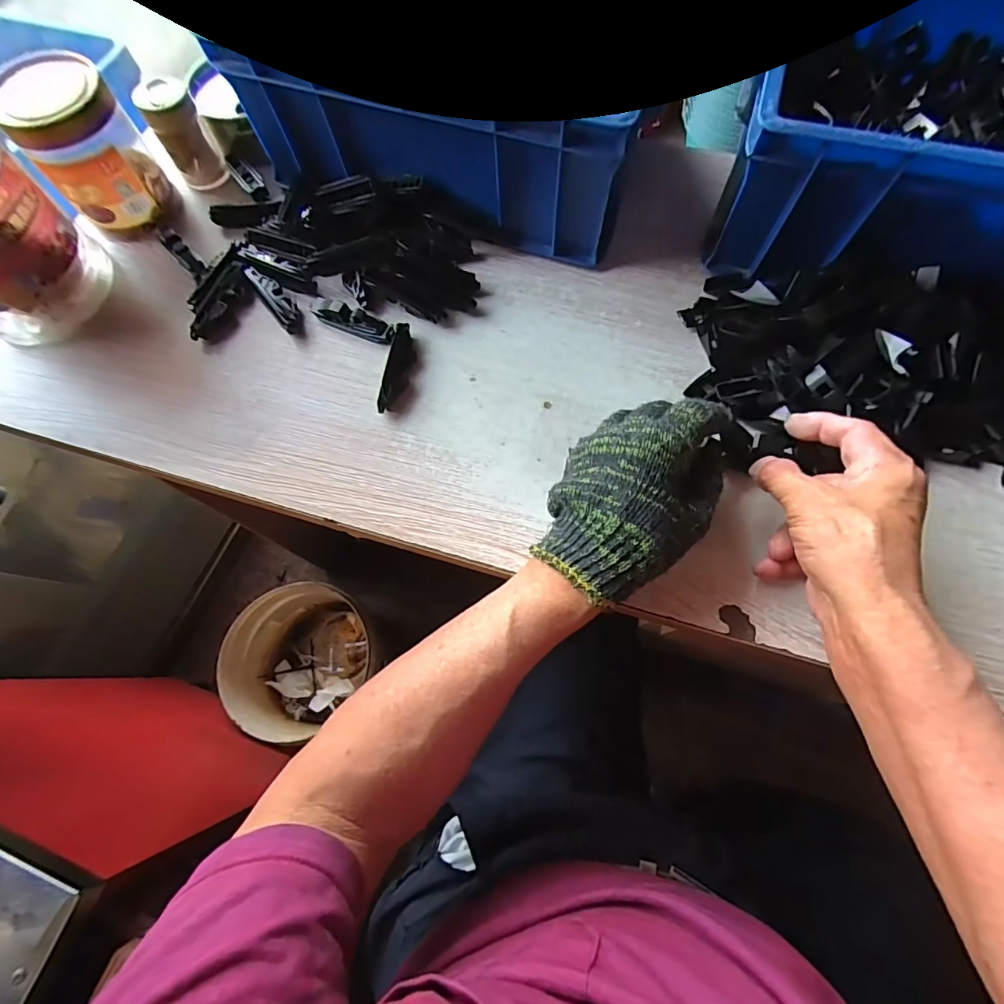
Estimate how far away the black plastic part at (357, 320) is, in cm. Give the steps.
Opposite edges: (311, 307), (391, 338)
Real span ≈ 7.2 cm
Span in pixels = √((391 − 311)² + (338 − 307)²) = 86 px
Focal length ≈ 480 px
Depth = focal length × real span ÷ span in pixels = 480 × 7.2 ÷ 86 = 40.2 cm
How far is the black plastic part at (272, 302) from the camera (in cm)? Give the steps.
Opposite edges: (248, 267), (302, 333)
Real span ≈ 7.3 cm
Span in pixels = √((302 − 248)² + (333 − 267)²) = 85 px
Depth = focal length × real span ÷ span in pixels = 480 × 7.3 ÷ 85 = 41.2 cm
